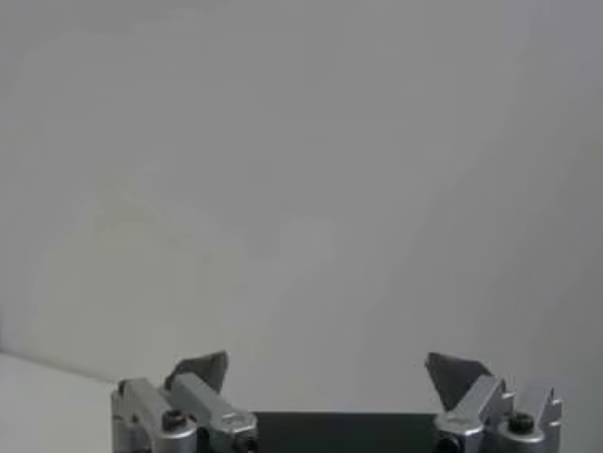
For the log: distance between pixel (255,324) and pixel (66,210)? In cm, please.

24.6

What's farther from the viewpoint: pixel (509,21) or pixel (66,210)?

pixel (66,210)

Checking: how far is pixel (488,343) from pixel (339,360)? In cm, please.

14.5

What is the direct line distance between pixel (147,204) and pixel (389,61)? In cm, please.

28.8

please estimate depth for pixel (389,61)
In cm, please.

50.9

Depth estimate for pixel (339,360), please. In cm, please.

52.5

